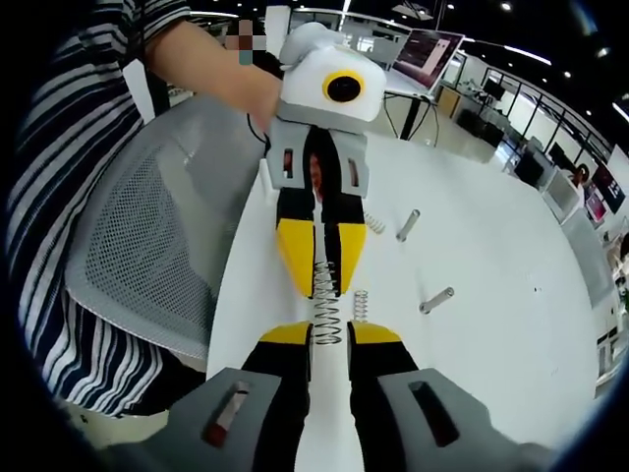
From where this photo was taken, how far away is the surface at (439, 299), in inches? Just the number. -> 7.9
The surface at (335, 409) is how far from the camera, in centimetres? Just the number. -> 15.3
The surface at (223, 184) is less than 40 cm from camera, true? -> Yes
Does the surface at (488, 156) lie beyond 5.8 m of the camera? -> No
